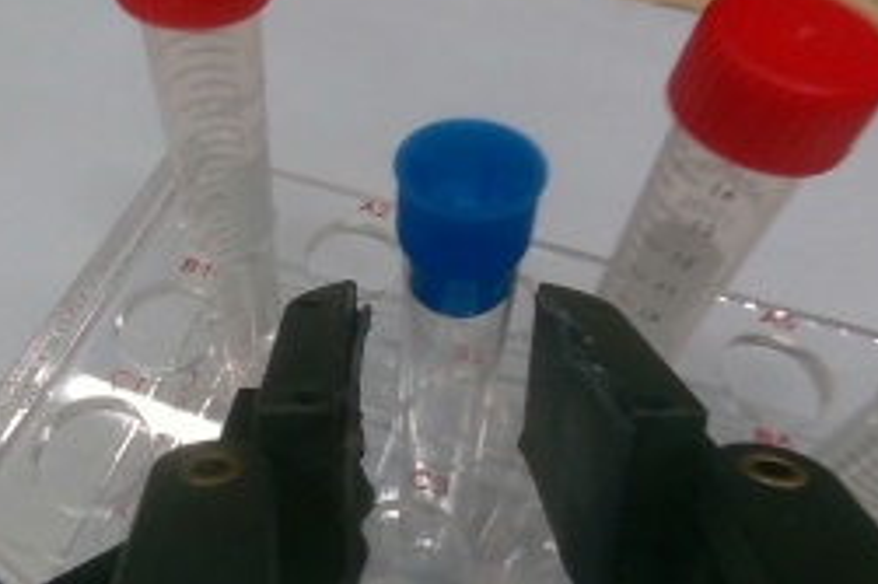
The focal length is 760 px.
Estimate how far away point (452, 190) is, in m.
0.066
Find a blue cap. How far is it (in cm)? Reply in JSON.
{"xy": [470, 166], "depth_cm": 6.7}
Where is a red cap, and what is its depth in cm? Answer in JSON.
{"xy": [785, 71], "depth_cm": 7.6}
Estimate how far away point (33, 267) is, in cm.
21.8
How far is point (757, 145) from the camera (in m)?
0.081
